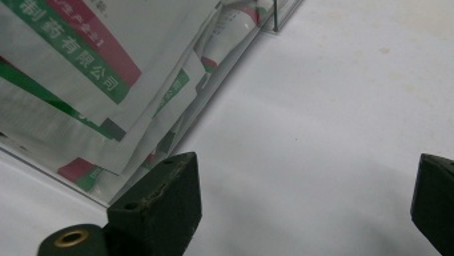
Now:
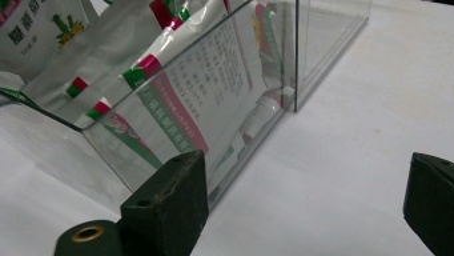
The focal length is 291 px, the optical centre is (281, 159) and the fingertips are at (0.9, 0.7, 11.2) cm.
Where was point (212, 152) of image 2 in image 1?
[150, 77]
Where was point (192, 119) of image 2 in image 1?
[99, 19]
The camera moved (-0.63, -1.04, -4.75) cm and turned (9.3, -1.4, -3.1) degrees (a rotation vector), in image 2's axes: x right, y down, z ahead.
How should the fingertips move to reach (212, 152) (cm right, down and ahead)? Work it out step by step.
In image 1: (150, 77)
Lens distortion: small
With the camera's turn undone = (150, 77) rotated by (-9.3, 1.4, 3.1) degrees = (166, 120)
Disparity in x = 166 - 212 = -46 px
Pixels from centre = 166 - 281 = -115 px
Depth = (focal length · move right - pixels from centre · move ahead) / disparity = (291 · (-0.63) - (-115) · (-4.75)) / (-46) = (-183.33 - 546.25) / (-46) = -729.58 / (-46) = 15.9 cm
Right of the camera = (x - centre x) · depth / focal length = (212 - 281) · 15.9 / 291 = -3.8 cm
Down from the camera = (y - centre y) · depth / focal length = (152 - 159) · 15.9 / 291 = -0.4 cm
From the fingertips = (right, down, depth) - fingertips = (-3.8, -0.4, 15.9) - (0.9, 0.7, 11.2) = (-4.7, -1.1, 4.7) cm
Between the fingers? no
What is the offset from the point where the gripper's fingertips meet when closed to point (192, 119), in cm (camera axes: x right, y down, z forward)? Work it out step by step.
In image 1: (99, 19)
Lens distortion: small
With the camera's turn undone = (99, 19) rotated by (-9.3, 1.4, 3.1) degrees = (126, 66)
Disparity in x = 126 - 192 = -66 px
Pixels from centre = 126 - 281 = -155 px
Depth = (focal length · move right - pixels from centre · move ahead) / disparity = (291 · (-0.63) - (-155) · (-4.75)) / (-66) = (-183.33 - 736.25) / (-66) = -919.58 / (-66) = 13.9 cm
Right of the camera = (x - centre x) · depth / focal length = (192 - 281) · 13.9 / 291 = -4.3 cm
Down from the camera = (y - centre y) · depth / focal length = (119 - 159) · 13.9 / 291 = -1.9 cm
From the fingertips = (right, down, depth) - fingertips = (-4.3, -1.9, 13.9) - (0.9, 0.7, 11.2) = (-5.2, -2.6, 2.7) cm
Between the fingers? no
